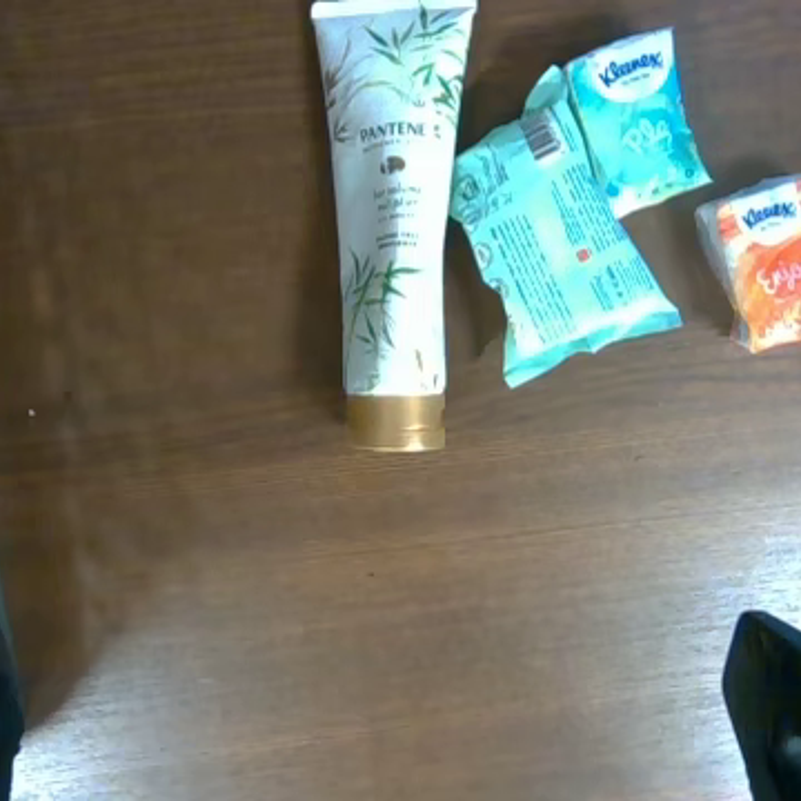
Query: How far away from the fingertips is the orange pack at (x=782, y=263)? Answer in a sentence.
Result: It's 32.5cm.
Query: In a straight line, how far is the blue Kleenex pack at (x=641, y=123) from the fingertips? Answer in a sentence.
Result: It's 30.3cm.
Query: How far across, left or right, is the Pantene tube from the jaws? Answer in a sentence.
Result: It's 0.8cm to the right.
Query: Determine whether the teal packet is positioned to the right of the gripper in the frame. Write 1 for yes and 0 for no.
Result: 1
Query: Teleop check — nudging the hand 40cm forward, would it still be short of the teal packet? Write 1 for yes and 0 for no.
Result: 0
